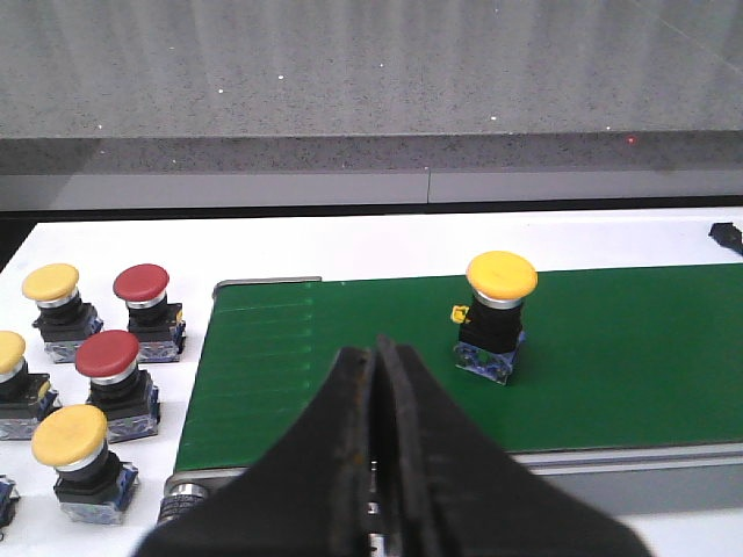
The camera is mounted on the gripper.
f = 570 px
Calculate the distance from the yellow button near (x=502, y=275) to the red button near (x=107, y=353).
roughly 0.245 metres
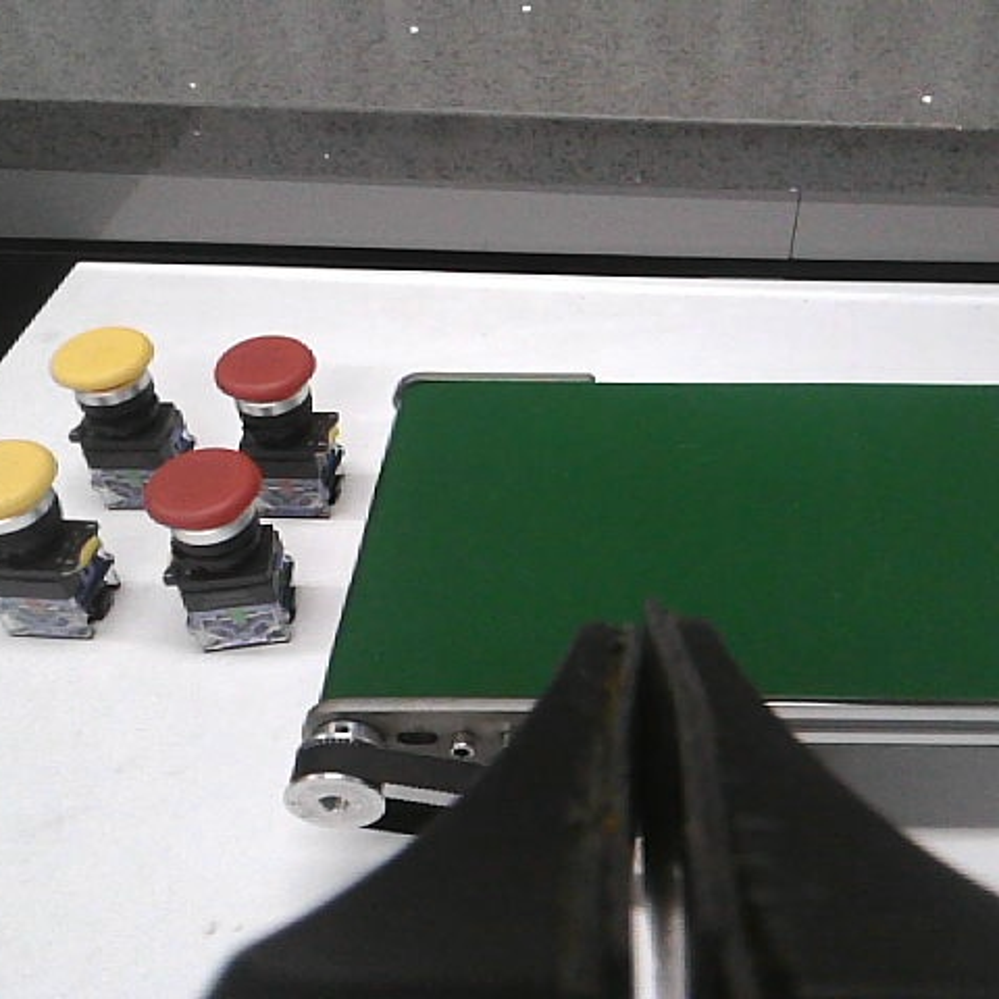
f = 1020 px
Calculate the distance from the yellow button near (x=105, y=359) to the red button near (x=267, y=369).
roughly 0.064 metres
